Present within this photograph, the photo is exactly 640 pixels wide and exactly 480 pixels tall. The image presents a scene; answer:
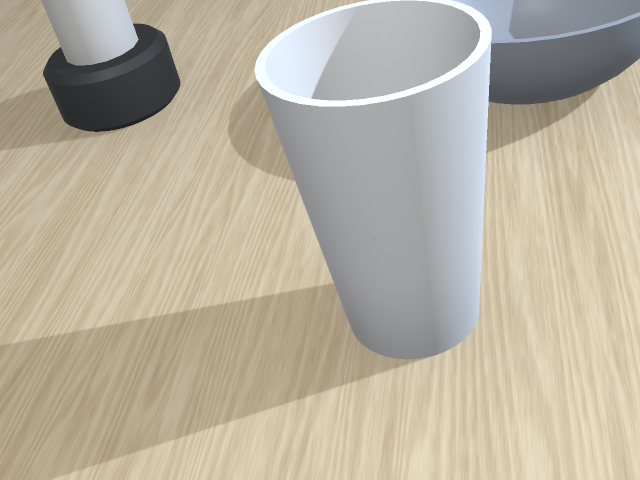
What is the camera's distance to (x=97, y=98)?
1.363ft

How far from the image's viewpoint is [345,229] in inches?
8.82

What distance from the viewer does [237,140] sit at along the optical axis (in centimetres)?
39.7

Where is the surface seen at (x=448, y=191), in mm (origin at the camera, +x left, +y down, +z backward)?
(-35, -13, -215)

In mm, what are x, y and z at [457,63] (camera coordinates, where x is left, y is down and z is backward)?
(-41, -53, -233)

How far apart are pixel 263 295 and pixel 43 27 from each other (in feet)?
1.27

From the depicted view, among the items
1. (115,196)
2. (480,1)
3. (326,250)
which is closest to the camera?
(326,250)

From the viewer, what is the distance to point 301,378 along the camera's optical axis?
0.26 metres

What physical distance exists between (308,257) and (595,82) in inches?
5.82

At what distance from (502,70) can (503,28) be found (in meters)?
0.11

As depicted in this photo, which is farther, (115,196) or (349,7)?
(115,196)

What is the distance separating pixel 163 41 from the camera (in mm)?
434

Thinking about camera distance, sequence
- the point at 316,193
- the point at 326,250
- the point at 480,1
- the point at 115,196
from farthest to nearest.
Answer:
the point at 480,1 → the point at 115,196 → the point at 326,250 → the point at 316,193

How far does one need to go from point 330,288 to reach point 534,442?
3.89 inches

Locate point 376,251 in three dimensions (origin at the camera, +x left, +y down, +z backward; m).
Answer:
(-0.016, 0.003, -0.226)

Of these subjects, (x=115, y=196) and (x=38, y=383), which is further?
(x=115, y=196)

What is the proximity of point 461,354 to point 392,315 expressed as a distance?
0.099ft

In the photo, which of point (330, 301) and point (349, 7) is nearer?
point (349, 7)

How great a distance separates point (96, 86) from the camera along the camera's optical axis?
1.349 feet

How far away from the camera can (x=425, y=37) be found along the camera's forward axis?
0.782 ft

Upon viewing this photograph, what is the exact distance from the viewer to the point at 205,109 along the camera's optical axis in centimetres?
43.0

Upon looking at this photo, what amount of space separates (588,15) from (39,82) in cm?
33.6

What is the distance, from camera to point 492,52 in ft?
1.04
